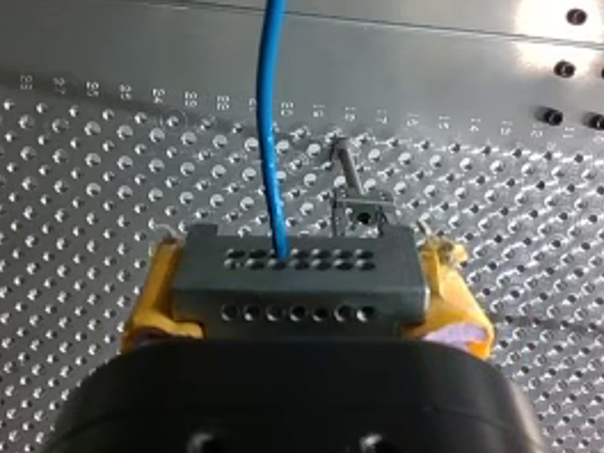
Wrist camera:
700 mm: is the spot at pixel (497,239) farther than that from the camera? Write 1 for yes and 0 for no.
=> 0
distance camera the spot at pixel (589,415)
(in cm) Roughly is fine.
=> 52 cm
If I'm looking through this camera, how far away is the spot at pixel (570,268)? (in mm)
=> 476 mm
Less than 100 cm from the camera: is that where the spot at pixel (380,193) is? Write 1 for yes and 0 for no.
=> 1
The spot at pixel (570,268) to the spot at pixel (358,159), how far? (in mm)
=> 169 mm
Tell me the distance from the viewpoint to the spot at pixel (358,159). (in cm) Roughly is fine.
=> 44 cm
